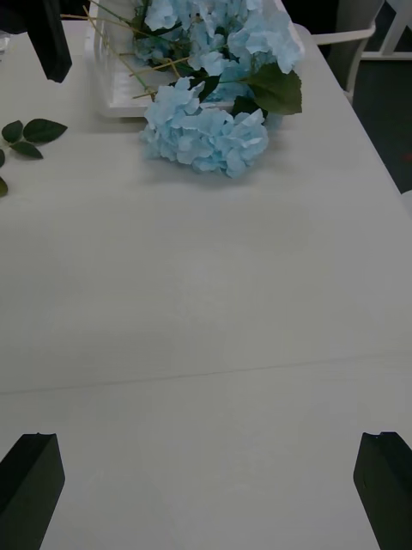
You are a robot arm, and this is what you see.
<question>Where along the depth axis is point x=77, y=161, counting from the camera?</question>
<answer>~22.6 in</answer>
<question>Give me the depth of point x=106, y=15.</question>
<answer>~26.2 in</answer>
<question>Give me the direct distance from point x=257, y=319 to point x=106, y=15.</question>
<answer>~26.5 in</answer>
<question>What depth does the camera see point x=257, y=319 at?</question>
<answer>~17.3 in</answer>
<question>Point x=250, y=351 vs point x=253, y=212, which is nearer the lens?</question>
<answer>point x=250, y=351</answer>
